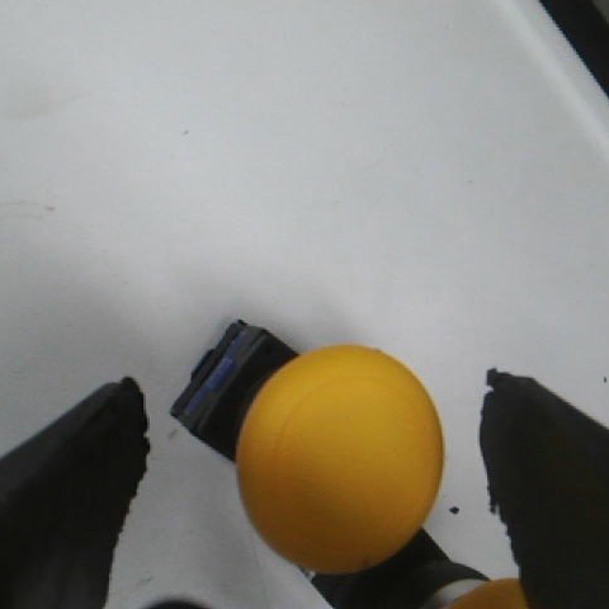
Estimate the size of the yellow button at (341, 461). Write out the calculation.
Real span ≈ 3.9 cm
Edge pixels: (305, 353), (376, 564)
Span in pixels = √((376 − 305)² + (564 − 353)²) = 223 px
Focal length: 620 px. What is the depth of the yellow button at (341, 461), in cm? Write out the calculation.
Distance = focal length × real span / span in pixels = 620 × 3.9 / 223 = 10.8 cm
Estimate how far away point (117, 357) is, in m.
0.170
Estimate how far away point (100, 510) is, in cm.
10.3
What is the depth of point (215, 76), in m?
0.184
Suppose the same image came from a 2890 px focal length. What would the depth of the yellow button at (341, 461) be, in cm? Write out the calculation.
Distance = focal length × real span / span in pixels = 2890 × 3.9 / 223 = 50.5 cm
